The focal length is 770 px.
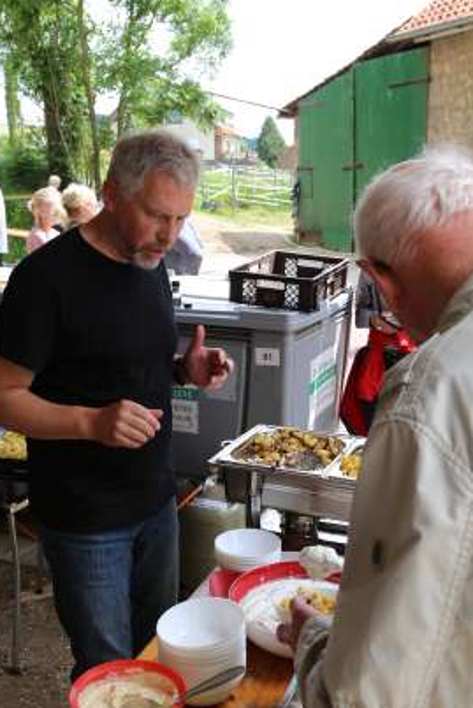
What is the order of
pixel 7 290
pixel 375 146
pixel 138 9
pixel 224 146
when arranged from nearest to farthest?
pixel 7 290 < pixel 375 146 < pixel 138 9 < pixel 224 146

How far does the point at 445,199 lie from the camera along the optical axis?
3.68 ft

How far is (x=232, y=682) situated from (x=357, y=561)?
771mm

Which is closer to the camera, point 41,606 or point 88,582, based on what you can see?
point 88,582

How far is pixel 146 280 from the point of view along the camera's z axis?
2.18m

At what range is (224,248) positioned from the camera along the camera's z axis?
2287 centimetres

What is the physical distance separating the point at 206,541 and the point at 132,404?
73.5 inches

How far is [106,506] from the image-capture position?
2.08m

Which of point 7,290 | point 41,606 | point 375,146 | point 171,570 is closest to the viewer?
point 7,290

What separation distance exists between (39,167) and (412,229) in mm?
23436

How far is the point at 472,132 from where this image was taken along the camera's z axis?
1209 cm

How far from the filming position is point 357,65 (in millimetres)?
14807

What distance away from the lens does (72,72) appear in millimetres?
22567

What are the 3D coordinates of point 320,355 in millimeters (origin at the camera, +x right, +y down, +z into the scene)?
(477, 14, 4390)

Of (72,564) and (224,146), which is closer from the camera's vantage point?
(72,564)

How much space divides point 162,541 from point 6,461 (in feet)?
3.66

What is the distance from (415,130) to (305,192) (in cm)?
484

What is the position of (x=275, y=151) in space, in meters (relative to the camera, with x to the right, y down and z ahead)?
(2.62, -13.53, 53.97)

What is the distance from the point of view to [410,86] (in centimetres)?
1340

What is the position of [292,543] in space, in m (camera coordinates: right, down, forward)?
(0.20, 0.66, 2.64)

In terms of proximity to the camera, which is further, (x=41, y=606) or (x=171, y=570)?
(x=41, y=606)

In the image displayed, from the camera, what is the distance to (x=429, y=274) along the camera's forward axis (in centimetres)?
113

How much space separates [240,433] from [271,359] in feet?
1.41
